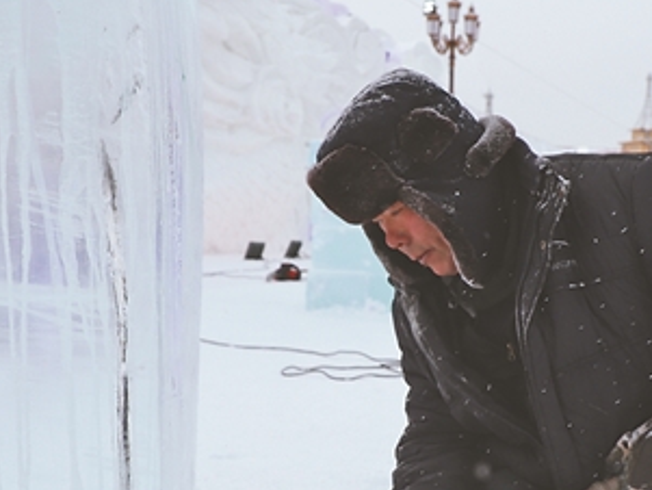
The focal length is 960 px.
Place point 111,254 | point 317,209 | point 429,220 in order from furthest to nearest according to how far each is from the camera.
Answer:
point 317,209
point 429,220
point 111,254

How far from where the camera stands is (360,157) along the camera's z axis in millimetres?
1549

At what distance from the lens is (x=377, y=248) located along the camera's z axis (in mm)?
1786

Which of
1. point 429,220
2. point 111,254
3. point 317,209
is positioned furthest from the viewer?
point 317,209

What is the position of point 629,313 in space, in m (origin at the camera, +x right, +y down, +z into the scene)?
(0.53, 0.12, 1.65)

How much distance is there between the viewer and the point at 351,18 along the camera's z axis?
1942cm

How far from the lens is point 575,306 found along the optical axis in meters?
1.64

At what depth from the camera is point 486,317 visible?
178 centimetres

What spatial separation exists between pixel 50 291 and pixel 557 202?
90 cm

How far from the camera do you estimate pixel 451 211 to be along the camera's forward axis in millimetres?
1580

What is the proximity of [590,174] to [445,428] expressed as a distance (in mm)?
584

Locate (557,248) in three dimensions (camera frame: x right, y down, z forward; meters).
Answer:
(0.40, 0.01, 1.64)

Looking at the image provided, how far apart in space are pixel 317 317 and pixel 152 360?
19.4 ft

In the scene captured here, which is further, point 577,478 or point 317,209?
point 317,209

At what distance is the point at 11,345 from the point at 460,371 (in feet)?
3.09

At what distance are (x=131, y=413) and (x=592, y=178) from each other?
3.15ft

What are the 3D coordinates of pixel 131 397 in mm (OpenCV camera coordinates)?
(-224, 177, 1096)

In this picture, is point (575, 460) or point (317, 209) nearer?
point (575, 460)

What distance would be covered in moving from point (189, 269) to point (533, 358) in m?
0.69

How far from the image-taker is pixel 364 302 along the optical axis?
723 cm

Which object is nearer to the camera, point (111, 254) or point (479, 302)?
point (111, 254)

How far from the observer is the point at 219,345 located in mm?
5512

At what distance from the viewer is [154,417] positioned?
112 cm
